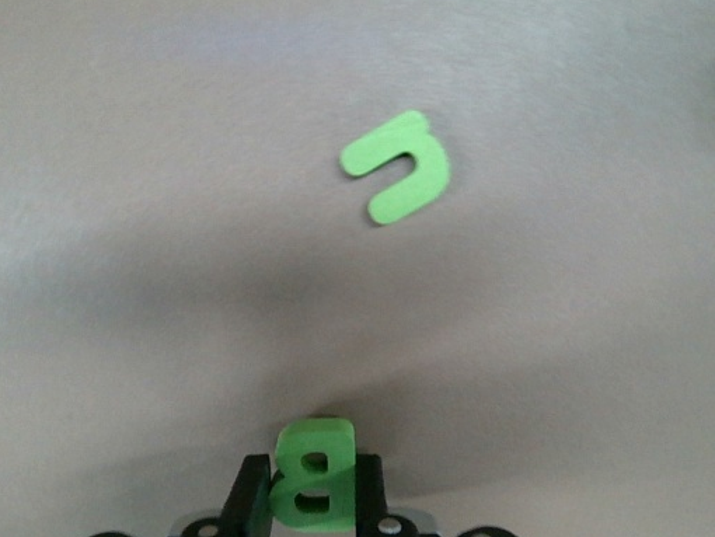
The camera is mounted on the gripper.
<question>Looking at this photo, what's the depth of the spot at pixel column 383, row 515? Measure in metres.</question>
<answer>approx. 0.121 metres</answer>
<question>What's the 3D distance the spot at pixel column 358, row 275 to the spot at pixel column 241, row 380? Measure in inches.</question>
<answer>approx. 1.8 inches</answer>
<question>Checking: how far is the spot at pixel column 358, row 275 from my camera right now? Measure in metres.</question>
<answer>approx. 0.151 metres</answer>
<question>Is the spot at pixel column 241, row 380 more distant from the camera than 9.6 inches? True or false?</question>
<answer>false</answer>
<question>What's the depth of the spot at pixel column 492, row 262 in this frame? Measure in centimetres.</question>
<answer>approx. 14.9 centimetres</answer>
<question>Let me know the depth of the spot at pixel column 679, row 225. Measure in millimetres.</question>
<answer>approx. 146 millimetres</answer>
